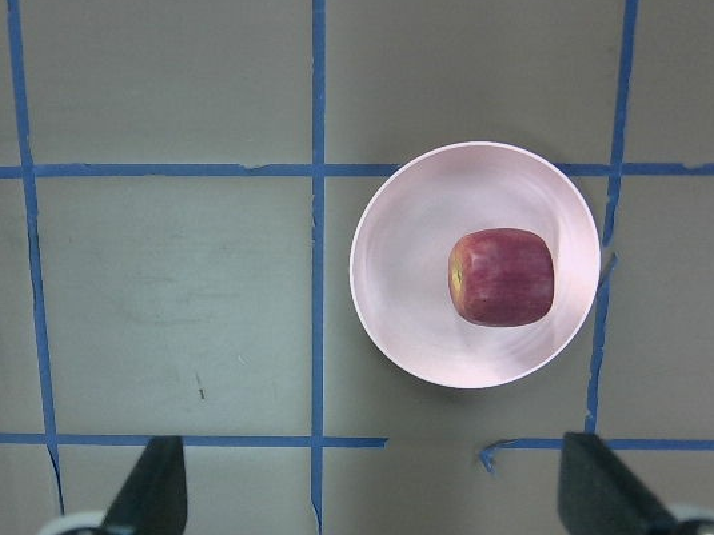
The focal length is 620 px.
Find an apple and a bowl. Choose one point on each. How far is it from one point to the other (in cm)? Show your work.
Apple: at (499, 267), depth ≈ 44.3 cm
Bowl: at (455, 191), depth ≈ 50.0 cm
Difference in the image plane ≈ 6.7 cm
Depth difference = 50.0 − 44.3 = 5.7 cm
Straight-line distance = √(difference in the image plane² + depth difference²) = √(6.7² + 5.7²) = 8.8 cm
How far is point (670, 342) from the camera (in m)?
0.527
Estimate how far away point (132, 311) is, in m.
0.531
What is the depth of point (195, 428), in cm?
55.1
